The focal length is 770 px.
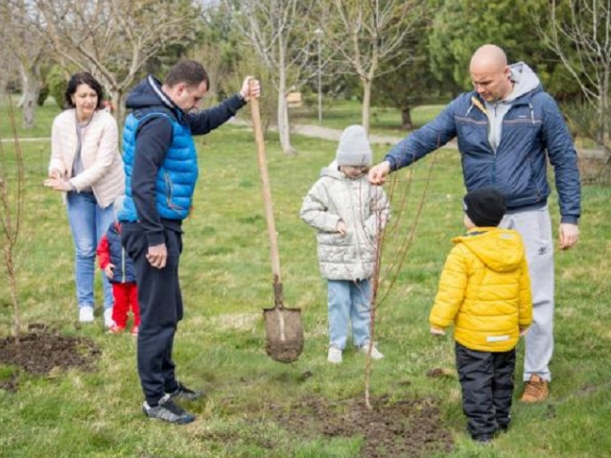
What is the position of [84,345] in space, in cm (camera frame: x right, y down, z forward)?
(-165, 87, 573)

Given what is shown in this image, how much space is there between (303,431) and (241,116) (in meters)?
25.7

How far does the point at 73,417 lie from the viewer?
173 inches

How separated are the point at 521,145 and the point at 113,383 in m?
2.91

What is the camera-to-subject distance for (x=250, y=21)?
2204 centimetres

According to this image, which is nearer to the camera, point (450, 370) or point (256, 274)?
point (450, 370)

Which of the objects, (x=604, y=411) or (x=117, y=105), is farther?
(x=117, y=105)

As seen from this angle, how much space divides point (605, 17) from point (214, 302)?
12400mm

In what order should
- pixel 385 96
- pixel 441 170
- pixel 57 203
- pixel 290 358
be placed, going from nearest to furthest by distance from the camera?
1. pixel 290 358
2. pixel 57 203
3. pixel 441 170
4. pixel 385 96

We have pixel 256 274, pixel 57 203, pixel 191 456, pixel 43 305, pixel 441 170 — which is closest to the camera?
pixel 191 456

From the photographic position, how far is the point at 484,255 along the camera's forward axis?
4019mm

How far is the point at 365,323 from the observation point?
5.77 meters

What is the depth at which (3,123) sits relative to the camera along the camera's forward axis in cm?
3315

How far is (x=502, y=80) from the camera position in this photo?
436cm

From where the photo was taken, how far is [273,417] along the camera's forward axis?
4487 mm

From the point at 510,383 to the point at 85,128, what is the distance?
3.88 m

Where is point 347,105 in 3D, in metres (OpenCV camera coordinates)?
(2.74, -8.03, 50.51)

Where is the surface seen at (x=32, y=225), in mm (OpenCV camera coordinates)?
(-3908, -47, 10917)

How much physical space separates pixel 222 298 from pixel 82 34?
8.62 m

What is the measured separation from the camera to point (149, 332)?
4386 millimetres

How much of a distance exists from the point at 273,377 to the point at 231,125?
34.2 meters

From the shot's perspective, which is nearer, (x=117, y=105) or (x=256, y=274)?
(x=256, y=274)

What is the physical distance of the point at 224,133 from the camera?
3215 cm
